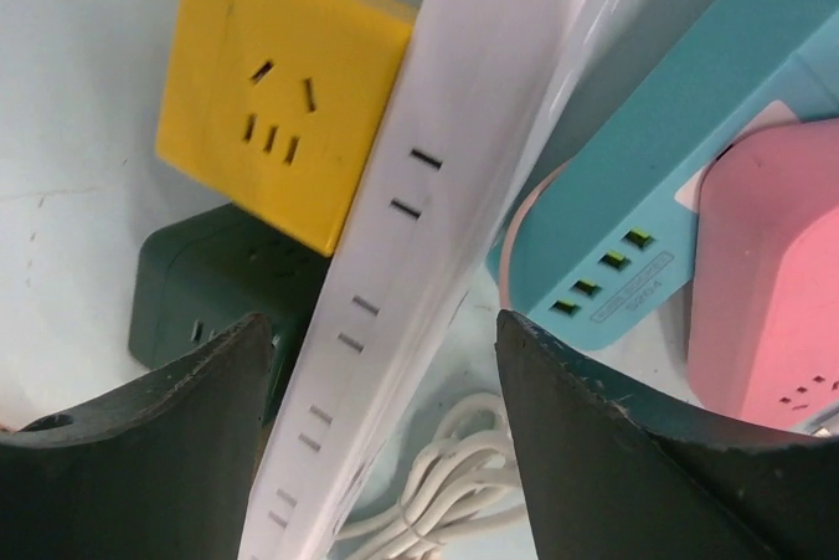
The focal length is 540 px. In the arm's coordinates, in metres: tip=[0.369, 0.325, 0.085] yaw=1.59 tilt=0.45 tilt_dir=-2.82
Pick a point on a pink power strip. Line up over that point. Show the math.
Pink power strip: at (799, 296)
Spot straight below the gripper: (383, 325)
Error right in the picture ≈ 0.109 m
Error up in the picture ≈ 0.013 m
Picture right, in the arm's axes = (cos(yaw), sin(yaw)) = (cos(1.59), sin(1.59)) = (-0.019, 1.000)
Picture up, in the arm's axes = (-sin(yaw), cos(yaw)) = (-1.000, -0.019)
Move = error right * picture right + error up * picture up = 0.109 * (-0.019, 1.000) + 0.013 * (-1.000, -0.019) = (-0.015, 0.109) m
Goal = tip + move = (0.369, 0.325) + (-0.015, 0.109) = (0.354, 0.434) m
Length of the move = sqrt((-0.015)^2 + 0.109^2) = 0.110 m
Lined up before the move (within 0.02 m)? 0.110 >= 0.02, so no
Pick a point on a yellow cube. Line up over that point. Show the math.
Yellow cube: at (291, 39)
Spot straight below the gripper: (383, 325)
Error right in the picture ≈ -0.022 m
Error up in the picture ≈ 0.074 m
Picture right, in the arm's axes = (cos(yaw), sin(yaw)) = (cos(1.59), sin(1.59)) = (-0.019, 1.000)
Picture up, in the arm's axes = (-sin(yaw), cos(yaw)) = (-1.000, -0.019)
Move = error right * picture right + error up * picture up = -0.022 * (-0.019, 1.000) + 0.074 * (-1.000, -0.019) = (-0.074, -0.023) m
Goal = tip + move = (0.369, 0.325) + (-0.074, -0.023) = (0.295, 0.302) m
Length of the move = sqrt((-0.074)^2 + (-0.023)^2) = 0.077 m
Lined up before the move (within 0.02 m)? 0.077 >= 0.02, so no
